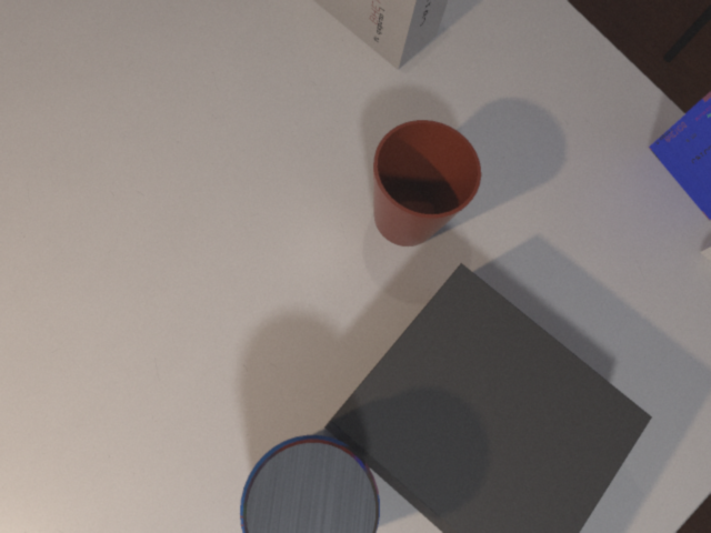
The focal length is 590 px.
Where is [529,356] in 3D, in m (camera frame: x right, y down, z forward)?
(0.124, 0.065, 0.424)

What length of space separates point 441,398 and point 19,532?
32.0 centimetres

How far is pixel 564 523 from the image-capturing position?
1.282ft

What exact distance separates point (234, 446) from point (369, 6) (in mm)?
404

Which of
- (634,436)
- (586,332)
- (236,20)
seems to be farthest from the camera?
(236,20)

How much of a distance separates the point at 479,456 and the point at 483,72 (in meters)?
0.381

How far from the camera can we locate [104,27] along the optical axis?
571 mm

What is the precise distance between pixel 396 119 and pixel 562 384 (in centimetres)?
29.0

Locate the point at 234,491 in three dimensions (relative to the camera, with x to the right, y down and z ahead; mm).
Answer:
(-92, 171, 453)

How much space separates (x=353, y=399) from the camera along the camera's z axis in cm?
40.3

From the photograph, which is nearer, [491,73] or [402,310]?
[402,310]

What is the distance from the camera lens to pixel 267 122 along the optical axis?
0.555m

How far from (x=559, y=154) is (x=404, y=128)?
0.195 m

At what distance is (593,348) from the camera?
51.7 cm

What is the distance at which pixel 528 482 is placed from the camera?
39.7cm

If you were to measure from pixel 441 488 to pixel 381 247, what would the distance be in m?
0.215

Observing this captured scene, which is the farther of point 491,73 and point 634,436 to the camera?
point 491,73

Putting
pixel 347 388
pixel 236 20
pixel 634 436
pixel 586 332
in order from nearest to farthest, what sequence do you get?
pixel 634 436 < pixel 347 388 < pixel 586 332 < pixel 236 20

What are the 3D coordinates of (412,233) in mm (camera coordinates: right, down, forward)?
(46, -27, 483)

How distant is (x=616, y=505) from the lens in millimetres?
477

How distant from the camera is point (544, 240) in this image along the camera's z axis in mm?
545

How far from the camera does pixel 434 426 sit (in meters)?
0.402
